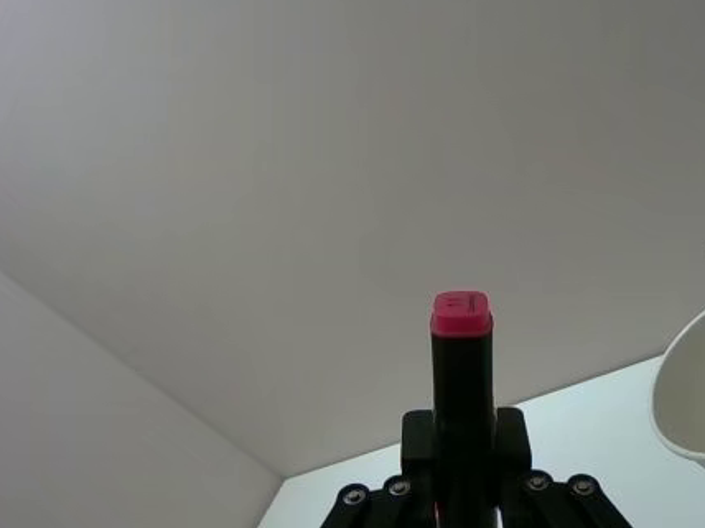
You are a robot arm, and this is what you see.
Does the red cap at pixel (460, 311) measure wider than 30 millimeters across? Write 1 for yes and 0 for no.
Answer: 0
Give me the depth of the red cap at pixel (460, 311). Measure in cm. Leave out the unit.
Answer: 15.1
